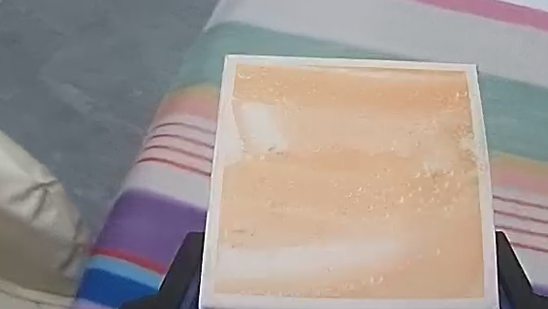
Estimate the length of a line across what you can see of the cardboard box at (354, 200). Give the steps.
Physical span ≈ 4.9 cm
Opposite edges: (211, 194), (492, 206)
Span in pixels = sqrt((492 - 211)^2 + (206 - 194)^2) = 281 px
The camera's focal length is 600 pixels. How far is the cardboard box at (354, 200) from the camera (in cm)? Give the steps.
Distance = focal length * physical span / span in pixels = 600 * 4.9 / 281 = 10.5 cm
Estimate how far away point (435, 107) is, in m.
0.110
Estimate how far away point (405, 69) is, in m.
0.113
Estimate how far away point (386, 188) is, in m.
0.103
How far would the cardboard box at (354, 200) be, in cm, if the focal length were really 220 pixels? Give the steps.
Distance = focal length * physical span / span in pixels = 220 * 4.9 / 281 = 3.8 cm
